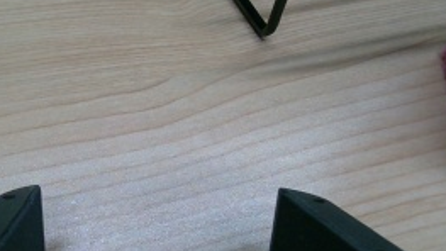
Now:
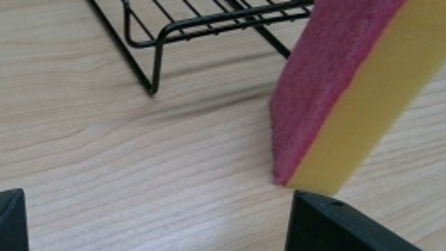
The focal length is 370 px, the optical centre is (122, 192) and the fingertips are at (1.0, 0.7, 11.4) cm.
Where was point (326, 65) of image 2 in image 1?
out of view
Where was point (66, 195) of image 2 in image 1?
[143, 176]
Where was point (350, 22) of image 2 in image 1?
out of view
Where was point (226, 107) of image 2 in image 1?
[374, 59]
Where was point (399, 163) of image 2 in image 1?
out of view
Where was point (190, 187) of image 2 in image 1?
[328, 177]
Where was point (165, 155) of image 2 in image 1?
[287, 125]
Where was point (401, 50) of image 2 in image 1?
out of view
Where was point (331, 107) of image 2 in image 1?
out of view
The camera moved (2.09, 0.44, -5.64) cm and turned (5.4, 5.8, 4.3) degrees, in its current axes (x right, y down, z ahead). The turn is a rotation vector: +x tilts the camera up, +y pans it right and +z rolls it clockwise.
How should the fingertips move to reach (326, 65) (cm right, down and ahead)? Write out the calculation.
In image 1: out of view, so can't triangulate
Depth by eye ≈ 14.5 cm
Right of the camera = (x - centre x) · depth / focal length = (326 - 122) · 14.5 / 370 = 8.0 cm
Down from the camera = (y - centre y) · depth / focal length = (65 - 192) · 14.5 / 370 = -5.0 cm
Offset = (right, down, depth) - fingertips = (8.0, -5.0, 14.5) - (1.0, 0.7, 11.4) = (7.0, -5.7, 3.1) cm
If I closed now, would that point be between the fingertips? no
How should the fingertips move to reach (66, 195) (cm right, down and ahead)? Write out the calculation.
In image 1: (143, 176)
Lens distortion: small
Without the rotation = (143, 176) rotated by (-5.4, -5.8, -4.3) degrees = (106, 211)
Disparity in x = 106 - 66 = 40 px
Pixels from centre = 106 - 122 = -16 px
Depth = (focal length · move right - pixels from centre · move ahead) / disparity = (370 · 2.09 - (-16) · (-5.64)) / 40 = (773.3 - 90.24) / 40 = 683.06 / 40 = 17.1 cm
Right of the camera = (x - centre x) · depth / focal length = (66 - 122) · 17.1 / 370 = -2.6 cm
Down from the camera = (y - centre y) · depth / focal length = (195 - 192) · 17.1 / 370 = 0.1 cm
Offset = (right, down, depth) - fingertips = (-2.6, 0.1, 17.1) - (1.0, 0.7, 11.4) = (-3.6, -0.6, 5.7) cm
If I closed now, would that point be between the fingertips? no
